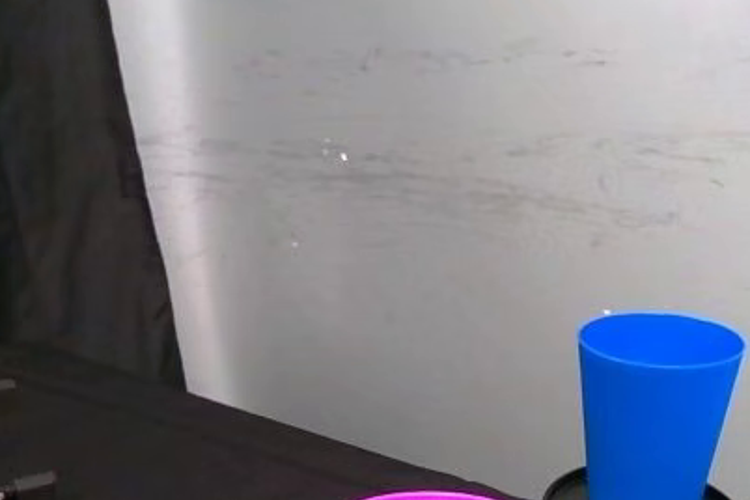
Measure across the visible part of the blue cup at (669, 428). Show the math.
True size ≈ 5.0 cm
Opposite edges: (586, 428), (721, 428)
Size in pixels = 721 - 586 = 135 px
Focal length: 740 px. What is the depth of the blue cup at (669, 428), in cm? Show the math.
Distance = focal length × true size / size in pixels = 740 × 5.0 / 135 = 27.4 cm
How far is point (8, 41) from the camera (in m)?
0.81
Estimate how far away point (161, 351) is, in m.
1.00
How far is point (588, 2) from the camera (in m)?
0.65
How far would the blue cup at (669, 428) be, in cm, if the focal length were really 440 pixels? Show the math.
Distance = focal length × true size / size in pixels = 440 × 5.0 / 135 = 16.3 cm
